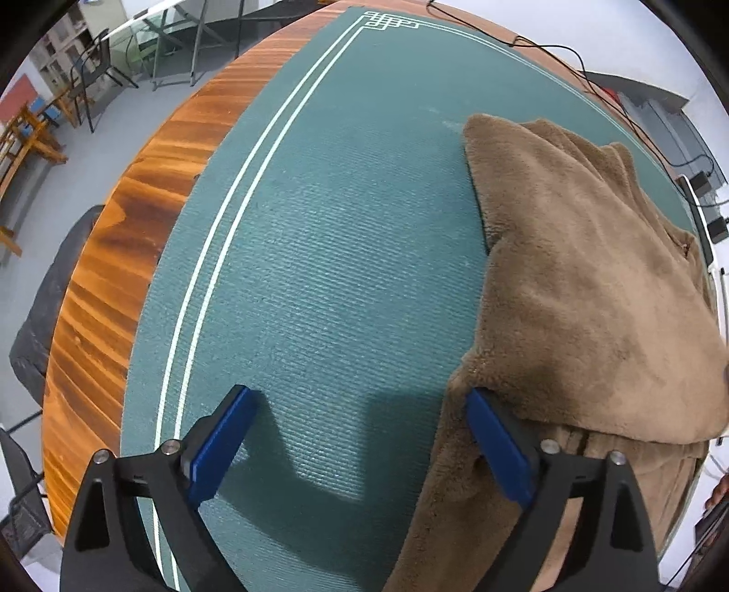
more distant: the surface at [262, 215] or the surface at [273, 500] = surface at [262, 215]
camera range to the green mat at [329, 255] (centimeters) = 12.4
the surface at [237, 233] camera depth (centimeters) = 12.4
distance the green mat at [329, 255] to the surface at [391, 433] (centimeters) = 8.2
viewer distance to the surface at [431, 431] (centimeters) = 11.0
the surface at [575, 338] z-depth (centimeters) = 9.6
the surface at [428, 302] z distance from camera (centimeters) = 12.3
